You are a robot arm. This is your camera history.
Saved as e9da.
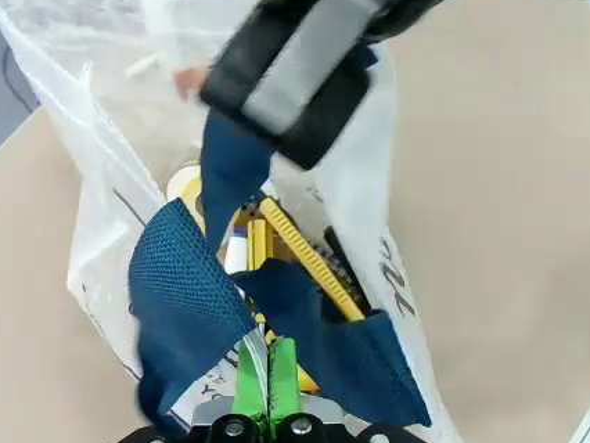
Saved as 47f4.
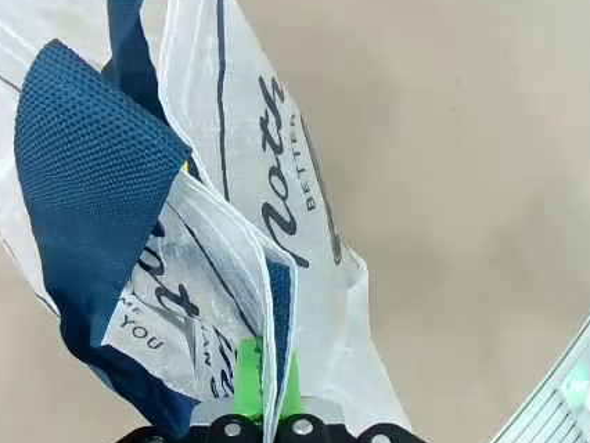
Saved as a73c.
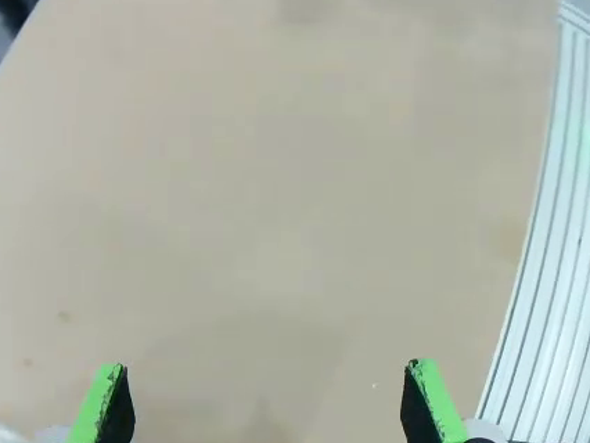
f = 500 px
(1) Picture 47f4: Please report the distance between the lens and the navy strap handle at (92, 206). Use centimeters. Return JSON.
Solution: {"estimate_cm": 11.2}
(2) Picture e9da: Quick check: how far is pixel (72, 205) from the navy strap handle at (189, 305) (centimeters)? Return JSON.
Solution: {"estimate_cm": 29.5}
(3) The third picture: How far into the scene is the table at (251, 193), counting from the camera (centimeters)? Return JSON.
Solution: {"estimate_cm": 47.2}
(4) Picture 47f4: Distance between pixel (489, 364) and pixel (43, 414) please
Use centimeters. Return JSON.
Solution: {"estimate_cm": 39.0}
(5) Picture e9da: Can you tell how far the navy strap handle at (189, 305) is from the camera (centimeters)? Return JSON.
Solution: {"estimate_cm": 14.9}
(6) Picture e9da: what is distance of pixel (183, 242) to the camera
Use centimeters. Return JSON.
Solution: {"estimate_cm": 13.7}
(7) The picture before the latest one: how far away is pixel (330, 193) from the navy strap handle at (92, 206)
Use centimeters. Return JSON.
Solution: {"estimate_cm": 29.5}
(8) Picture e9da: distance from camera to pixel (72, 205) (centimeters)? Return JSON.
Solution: {"estimate_cm": 39.6}
